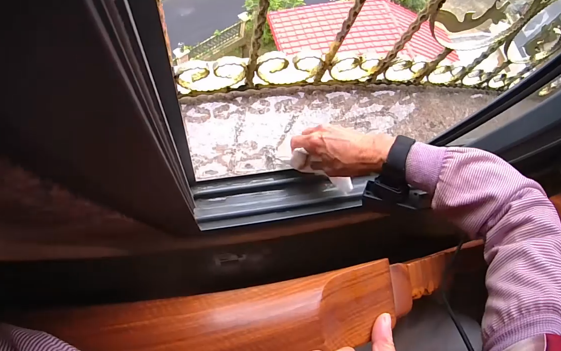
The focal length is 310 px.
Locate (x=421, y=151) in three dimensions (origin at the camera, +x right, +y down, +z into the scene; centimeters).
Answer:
(15.9, -2.8, 31.8)

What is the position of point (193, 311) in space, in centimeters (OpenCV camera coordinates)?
(-4.8, 8.0, 16.2)

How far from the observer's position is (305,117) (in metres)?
0.526

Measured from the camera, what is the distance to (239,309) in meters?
0.167

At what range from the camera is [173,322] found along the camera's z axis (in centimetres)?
15.5

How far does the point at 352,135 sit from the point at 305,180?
15.2cm

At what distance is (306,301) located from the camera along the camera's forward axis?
0.175 meters

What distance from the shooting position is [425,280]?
0.325m

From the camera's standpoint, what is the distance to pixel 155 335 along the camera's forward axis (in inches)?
5.80

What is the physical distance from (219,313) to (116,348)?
0.215 feet

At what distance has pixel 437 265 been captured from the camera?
33.4cm

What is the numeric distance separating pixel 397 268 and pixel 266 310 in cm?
13.1

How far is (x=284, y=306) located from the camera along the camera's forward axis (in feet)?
0.561

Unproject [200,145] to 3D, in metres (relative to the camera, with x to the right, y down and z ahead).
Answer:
(-0.125, -0.047, 0.473)

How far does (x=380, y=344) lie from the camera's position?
7.03 inches
